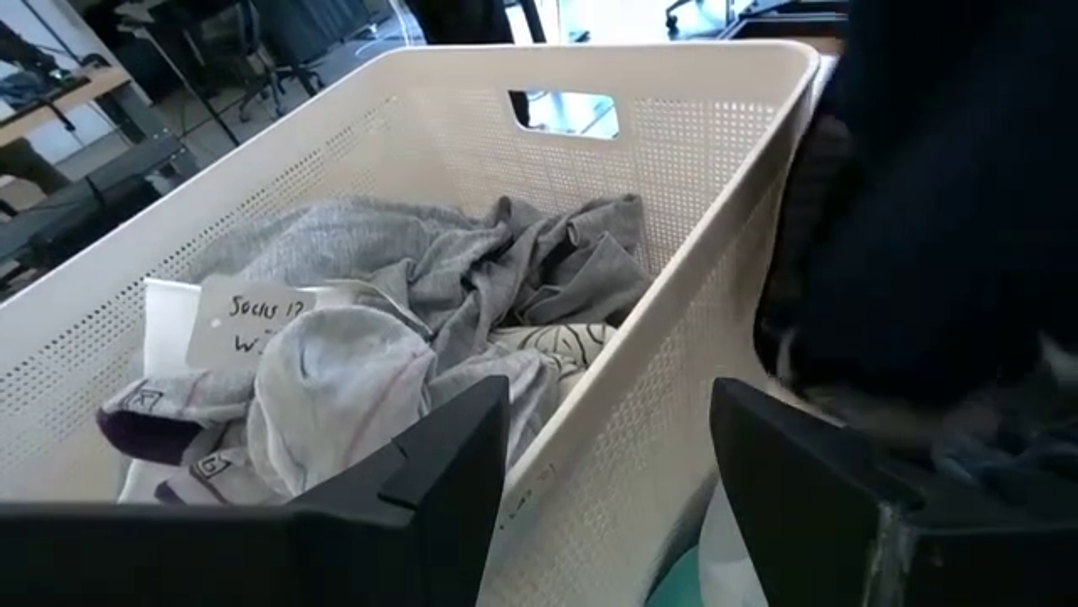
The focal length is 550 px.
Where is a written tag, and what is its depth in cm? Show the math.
Location: (245, 309)
Opposite edges: (244, 365), (257, 284)
Size in the image = √((257 - 244)² + (365 - 284)²) = 82 px
True size ≈ 3.3 cm
Depth = focal length × true size / size in the image = 550 × 3.3 / 82 = 22.1 cm
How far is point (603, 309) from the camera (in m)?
0.308
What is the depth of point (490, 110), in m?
0.343
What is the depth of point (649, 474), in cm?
18.9
